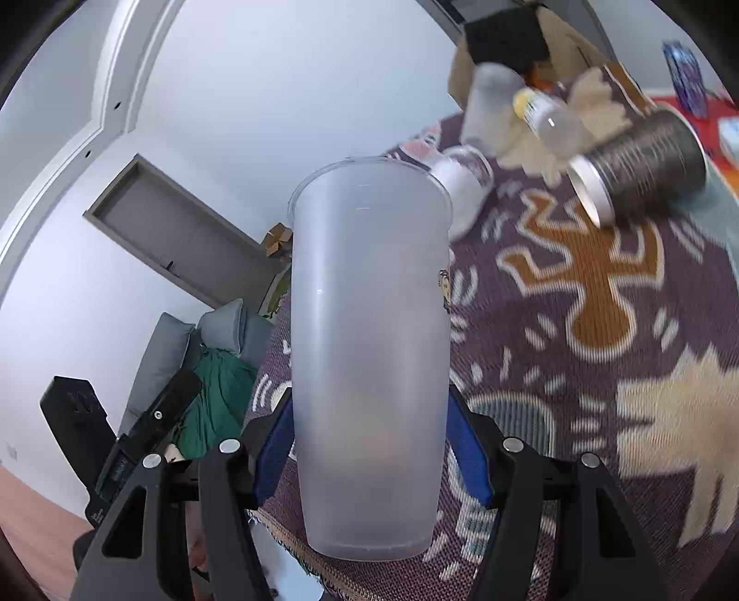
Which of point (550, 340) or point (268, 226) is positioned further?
point (268, 226)

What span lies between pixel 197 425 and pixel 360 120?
7.100 ft

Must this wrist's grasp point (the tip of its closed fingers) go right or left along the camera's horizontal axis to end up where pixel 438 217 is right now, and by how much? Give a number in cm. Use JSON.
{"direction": "right", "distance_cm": 2.7}

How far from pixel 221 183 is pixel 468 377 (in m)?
2.814

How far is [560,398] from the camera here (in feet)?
0.514

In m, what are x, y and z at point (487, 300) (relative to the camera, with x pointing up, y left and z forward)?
(0.015, -0.106, 0.240)

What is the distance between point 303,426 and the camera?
0.304 ft

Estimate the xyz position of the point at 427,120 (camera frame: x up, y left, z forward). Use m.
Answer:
(1.215, -0.360, 1.428)

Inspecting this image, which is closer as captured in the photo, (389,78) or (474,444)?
(474,444)

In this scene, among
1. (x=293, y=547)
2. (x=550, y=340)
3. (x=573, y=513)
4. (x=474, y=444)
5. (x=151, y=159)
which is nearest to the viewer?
(x=573, y=513)

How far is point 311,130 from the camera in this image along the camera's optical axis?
1.651 m

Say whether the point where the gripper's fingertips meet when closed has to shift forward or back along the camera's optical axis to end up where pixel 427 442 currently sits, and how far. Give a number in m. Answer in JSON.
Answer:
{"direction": "back", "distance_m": 0.036}

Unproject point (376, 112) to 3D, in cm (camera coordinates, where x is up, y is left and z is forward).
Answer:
(128.7, -4.5, 144.6)

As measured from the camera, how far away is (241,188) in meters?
2.244

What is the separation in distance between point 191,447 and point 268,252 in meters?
2.024

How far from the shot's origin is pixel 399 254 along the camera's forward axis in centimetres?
9.6

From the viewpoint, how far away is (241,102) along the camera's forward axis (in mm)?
1450

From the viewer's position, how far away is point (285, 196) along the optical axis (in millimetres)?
2281

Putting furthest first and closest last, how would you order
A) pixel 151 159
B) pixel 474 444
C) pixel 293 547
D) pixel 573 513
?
pixel 151 159, pixel 293 547, pixel 474 444, pixel 573 513

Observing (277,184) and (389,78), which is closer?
(389,78)

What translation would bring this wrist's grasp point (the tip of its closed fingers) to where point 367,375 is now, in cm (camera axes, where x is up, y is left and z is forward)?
(1.8, 0.2, -4.1)

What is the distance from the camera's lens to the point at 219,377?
1503mm

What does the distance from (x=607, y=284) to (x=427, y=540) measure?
0.705 ft

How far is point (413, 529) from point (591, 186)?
0.248 m

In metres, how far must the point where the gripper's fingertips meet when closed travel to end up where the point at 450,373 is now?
0.121

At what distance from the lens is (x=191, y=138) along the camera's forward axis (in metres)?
1.733

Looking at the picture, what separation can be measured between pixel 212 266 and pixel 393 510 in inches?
112.40
